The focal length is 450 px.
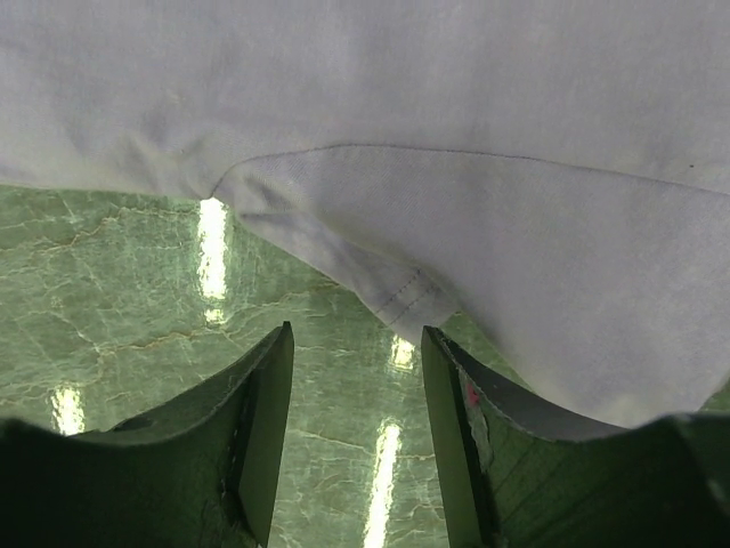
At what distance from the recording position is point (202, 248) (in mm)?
160

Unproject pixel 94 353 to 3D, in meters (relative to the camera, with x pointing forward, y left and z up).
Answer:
(0.177, 0.107, -0.031)

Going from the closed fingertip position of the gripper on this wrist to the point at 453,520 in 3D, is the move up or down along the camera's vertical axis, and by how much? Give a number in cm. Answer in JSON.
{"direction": "down", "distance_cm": 3.6}

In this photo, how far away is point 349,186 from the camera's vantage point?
0.150 m

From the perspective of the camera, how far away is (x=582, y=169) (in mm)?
147

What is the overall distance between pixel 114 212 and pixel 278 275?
6.1cm

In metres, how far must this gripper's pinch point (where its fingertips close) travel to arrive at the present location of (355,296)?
0.022

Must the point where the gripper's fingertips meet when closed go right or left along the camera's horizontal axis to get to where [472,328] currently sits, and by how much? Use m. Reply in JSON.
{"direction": "right", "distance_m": 0.044}

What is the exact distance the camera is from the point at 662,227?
15.3cm

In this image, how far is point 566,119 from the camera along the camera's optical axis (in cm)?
14.2

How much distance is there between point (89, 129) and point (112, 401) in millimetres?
109

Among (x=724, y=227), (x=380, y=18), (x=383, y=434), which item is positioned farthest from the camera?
(x=383, y=434)

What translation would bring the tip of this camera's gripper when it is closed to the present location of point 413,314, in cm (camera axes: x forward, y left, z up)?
(1.6, -2.1, 0.6)

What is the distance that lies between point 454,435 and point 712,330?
0.123m

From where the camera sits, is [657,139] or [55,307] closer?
[657,139]

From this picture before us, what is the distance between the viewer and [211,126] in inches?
5.67

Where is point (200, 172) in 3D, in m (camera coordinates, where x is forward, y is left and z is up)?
(0.149, 0.055, 0.034)

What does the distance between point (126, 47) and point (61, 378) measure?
0.432 feet

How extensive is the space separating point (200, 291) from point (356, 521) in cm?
12.8

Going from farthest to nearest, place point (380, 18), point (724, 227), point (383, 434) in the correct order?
point (383, 434), point (724, 227), point (380, 18)

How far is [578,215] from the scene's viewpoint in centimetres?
15.2

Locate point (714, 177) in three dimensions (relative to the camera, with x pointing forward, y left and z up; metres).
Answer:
(0.147, -0.117, 0.032)

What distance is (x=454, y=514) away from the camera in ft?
0.336

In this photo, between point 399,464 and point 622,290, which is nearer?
point 622,290

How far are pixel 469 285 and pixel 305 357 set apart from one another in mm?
69

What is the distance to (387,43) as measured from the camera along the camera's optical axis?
0.135 metres

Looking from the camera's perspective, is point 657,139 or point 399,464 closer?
point 657,139
